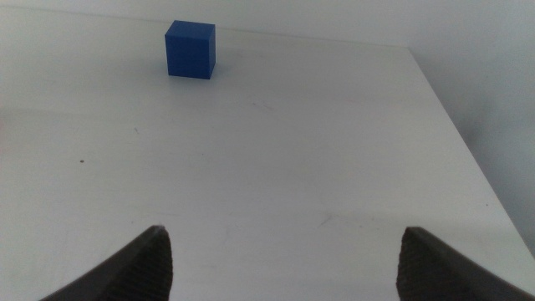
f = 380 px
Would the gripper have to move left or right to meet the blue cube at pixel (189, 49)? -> left
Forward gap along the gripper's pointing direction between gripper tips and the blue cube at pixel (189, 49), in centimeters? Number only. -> 36.1
